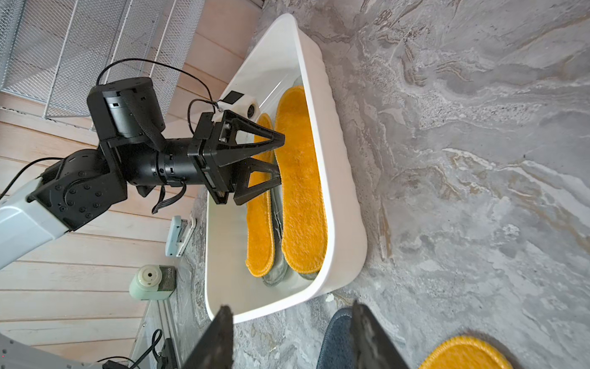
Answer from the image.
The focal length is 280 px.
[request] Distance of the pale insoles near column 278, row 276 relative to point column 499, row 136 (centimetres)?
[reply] 27.6 cm
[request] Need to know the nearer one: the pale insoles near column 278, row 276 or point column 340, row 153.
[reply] point column 340, row 153
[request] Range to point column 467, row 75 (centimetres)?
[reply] 23.9 cm
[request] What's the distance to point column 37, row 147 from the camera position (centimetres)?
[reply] 57.4 cm
